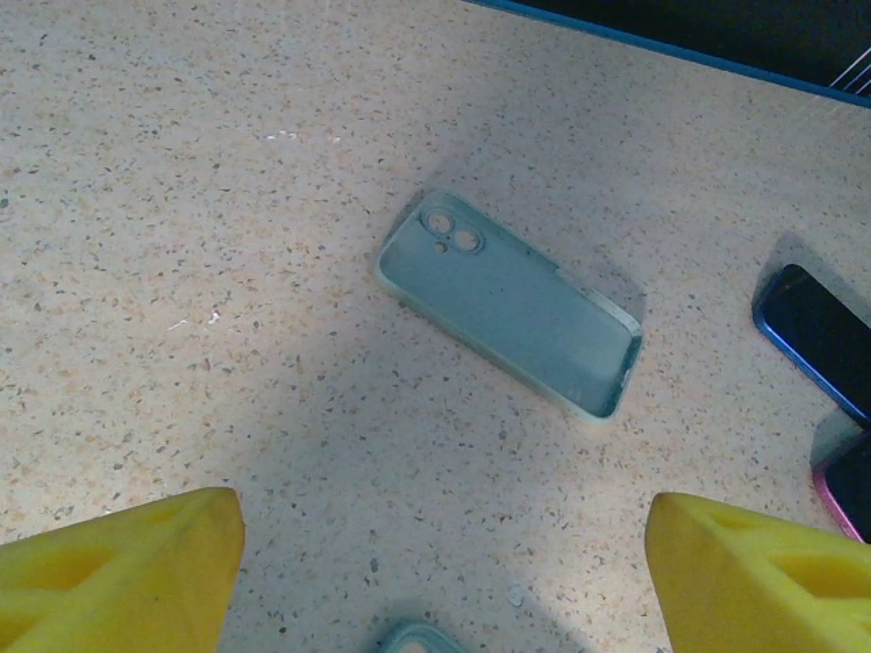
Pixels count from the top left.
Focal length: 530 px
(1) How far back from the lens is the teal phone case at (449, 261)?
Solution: 0.296 m
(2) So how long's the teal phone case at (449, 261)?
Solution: 0.154 m
